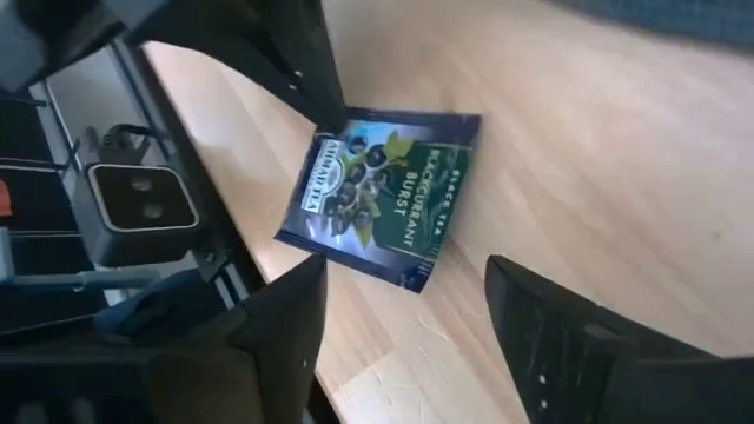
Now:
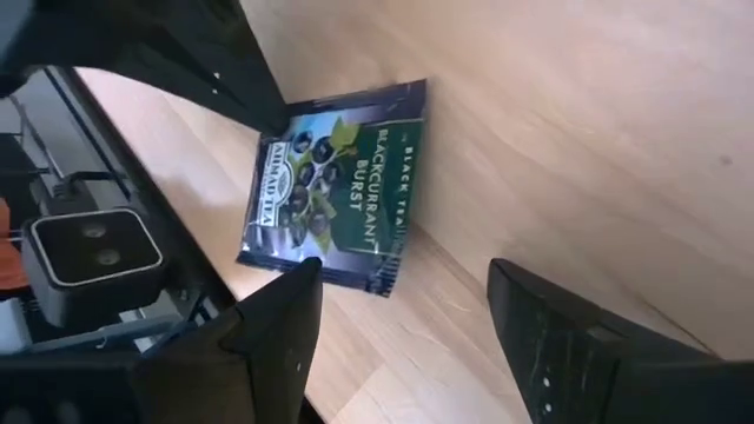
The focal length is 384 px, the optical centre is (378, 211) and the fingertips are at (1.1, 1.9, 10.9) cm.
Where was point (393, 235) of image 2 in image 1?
[430, 242]
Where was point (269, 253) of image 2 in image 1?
[308, 236]
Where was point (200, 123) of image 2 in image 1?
[256, 104]
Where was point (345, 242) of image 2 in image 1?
[385, 240]
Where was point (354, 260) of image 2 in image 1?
[389, 257]
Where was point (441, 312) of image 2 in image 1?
[456, 315]
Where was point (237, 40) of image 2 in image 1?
[319, 43]
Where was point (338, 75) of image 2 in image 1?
[401, 92]
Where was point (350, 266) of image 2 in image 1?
[385, 262]
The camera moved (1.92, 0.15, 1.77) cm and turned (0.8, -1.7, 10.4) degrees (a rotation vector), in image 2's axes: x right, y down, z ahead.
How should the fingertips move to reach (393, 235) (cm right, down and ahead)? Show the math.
Match in image 1: (430, 242)
Lens distortion: small
Without the rotation = (430, 242) rotated by (-0.8, 1.7, -10.4) degrees = (447, 237)
Shift in x = 447 − 393 = 54 px
Pixels from centre = 447 − 378 = 69 px
Depth = (focal length × move right − pixels from centre × move ahead) ÷ shift = (384 × 1.92 − 69 × 1.77) ÷ 54 = (737.28 − 122.13) ÷ 54 = 615.15 ÷ 54 = 11.4 cm
Right of the camera = (x − centre x) × depth ÷ focal length = (393 − 378) × 11.4 ÷ 384 = 0.4 cm
Down from the camera = (y − centre y) × depth ÷ focal length = (235 − 211) × 11.4 ÷ 384 = 0.7 cm
From the fingertips = (right, down, depth) − fingertips = (0.4, 0.7, 11.4) − (1.1, 1.9, 10.9) = (-0.7, -1.2, 0.5) cm
Between the fingers? maybe
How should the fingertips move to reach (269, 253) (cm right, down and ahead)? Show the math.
Match in image 1: (308, 236)
Lens distortion: small
Without the rotation = (308, 236) rotated by (-0.8, 1.7, -10.4) degrees = (326, 252)
Shift in x = 326 − 269 = 57 px
Pixels from centre = 326 − 378 = -52 px
Depth = (focal length × move right − pixels from centre × move ahead) ÷ shift = (384 × 1.92 − (-52) × 1.77) ÷ 57 = (737.28 − (-92.04)) ÷ 57 = 829.32 ÷ 57 = 14.5 cm
Right of the camera = (x − centre x) × depth ÷ focal length = (269 − 378) × 14.5 ÷ 384 = -4.1 cm
Down from the camera = (y − centre y) × depth ÷ focal length = (253 − 211) × 14.5 ÷ 384 = 1.6 cm
From the fingertips = (right, down, depth) − fingertips = (-4.1, 1.6, 14.5) − (1.1, 1.9, 10.9) = (-5.2, -0.3, 3.6) cm
Between the fingers? no
